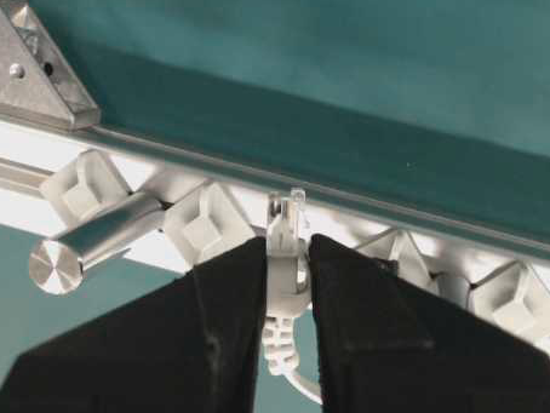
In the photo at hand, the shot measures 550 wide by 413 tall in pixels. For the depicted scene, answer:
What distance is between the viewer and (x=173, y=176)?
0.678 feet

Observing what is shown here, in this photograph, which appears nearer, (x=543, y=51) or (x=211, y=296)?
(x=211, y=296)

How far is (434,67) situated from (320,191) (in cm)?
4.7

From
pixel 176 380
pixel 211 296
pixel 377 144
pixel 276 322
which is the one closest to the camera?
pixel 176 380

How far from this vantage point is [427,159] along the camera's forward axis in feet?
0.729

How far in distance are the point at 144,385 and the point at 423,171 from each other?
0.510ft

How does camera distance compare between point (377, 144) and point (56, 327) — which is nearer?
point (377, 144)

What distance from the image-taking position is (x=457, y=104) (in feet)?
0.714

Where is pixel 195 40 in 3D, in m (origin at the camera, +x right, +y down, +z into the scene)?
(-0.023, -0.048, 0.230)

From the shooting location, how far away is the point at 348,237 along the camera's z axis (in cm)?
20.1

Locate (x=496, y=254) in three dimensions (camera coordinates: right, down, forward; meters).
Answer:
(0.055, 0.012, 0.193)

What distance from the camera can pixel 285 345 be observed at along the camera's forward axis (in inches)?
6.62

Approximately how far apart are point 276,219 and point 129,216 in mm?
46

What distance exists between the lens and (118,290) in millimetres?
250

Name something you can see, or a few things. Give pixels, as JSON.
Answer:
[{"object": "cable", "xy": [285, 294]}]

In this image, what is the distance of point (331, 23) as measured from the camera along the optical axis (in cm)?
22.1

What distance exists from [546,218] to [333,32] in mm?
79

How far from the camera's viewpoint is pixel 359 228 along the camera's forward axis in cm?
20.0
